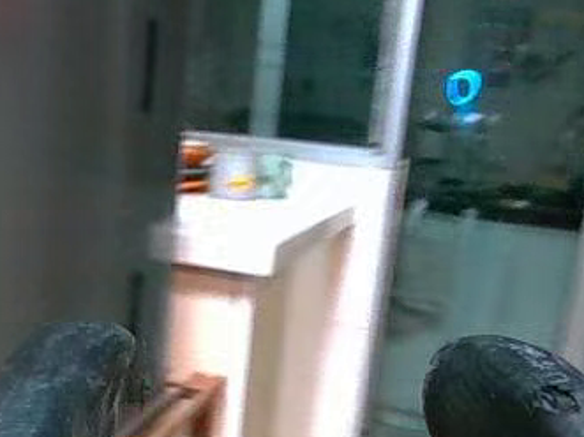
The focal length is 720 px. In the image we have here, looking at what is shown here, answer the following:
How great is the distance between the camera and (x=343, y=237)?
1207mm

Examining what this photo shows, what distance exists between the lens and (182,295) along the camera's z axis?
2.557 ft

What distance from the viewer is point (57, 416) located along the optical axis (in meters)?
0.07

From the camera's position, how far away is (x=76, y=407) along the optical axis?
0.07 meters

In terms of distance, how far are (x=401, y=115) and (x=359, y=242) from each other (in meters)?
0.23

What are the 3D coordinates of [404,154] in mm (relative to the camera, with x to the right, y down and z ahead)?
(199, -112, 1322)

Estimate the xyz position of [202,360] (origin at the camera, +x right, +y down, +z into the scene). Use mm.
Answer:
(-101, 160, 786)

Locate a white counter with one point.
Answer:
(253, 233)

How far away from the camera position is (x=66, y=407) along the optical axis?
69 mm

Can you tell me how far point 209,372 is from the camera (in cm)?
78.7

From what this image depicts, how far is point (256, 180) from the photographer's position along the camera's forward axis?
43.88 inches

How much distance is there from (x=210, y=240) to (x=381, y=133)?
1.937 feet

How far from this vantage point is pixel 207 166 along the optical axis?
3.686 feet
